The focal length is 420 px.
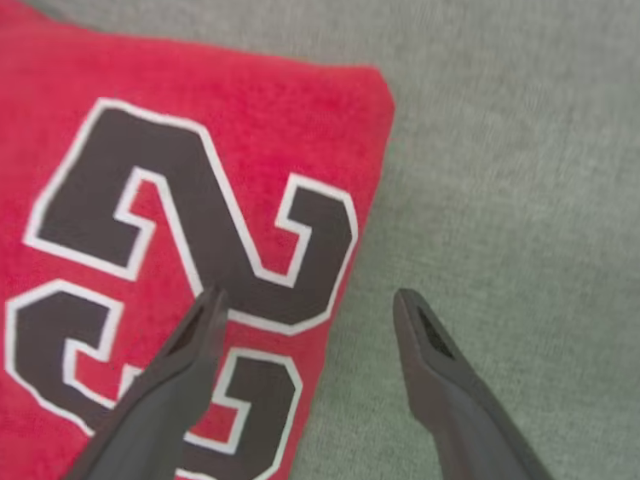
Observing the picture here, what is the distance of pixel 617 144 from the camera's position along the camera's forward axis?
140mm

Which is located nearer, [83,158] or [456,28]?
[83,158]

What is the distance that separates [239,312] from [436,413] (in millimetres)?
54

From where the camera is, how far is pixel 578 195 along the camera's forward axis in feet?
0.457

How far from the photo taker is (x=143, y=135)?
0.365 feet

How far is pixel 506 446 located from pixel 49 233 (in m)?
0.116

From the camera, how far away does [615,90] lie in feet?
0.466

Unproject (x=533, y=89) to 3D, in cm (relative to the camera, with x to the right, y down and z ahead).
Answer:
(7.1, -5.0, 14.3)

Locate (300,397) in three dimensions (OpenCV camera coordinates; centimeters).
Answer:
(-0.6, 4.5, 11.8)

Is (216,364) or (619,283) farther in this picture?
(619,283)

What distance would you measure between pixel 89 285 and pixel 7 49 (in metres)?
0.075

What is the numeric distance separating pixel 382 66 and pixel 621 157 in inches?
3.31

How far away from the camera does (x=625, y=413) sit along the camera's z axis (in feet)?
0.443

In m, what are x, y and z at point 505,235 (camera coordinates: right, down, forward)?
(0.061, -0.002, 0.139)

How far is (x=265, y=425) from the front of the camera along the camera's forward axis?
0.114 m

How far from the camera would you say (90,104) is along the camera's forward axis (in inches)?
4.46

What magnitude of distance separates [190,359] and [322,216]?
51mm

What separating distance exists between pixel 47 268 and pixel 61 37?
68mm

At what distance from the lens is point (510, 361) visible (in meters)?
0.137

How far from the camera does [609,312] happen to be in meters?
0.137

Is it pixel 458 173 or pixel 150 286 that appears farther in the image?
pixel 458 173
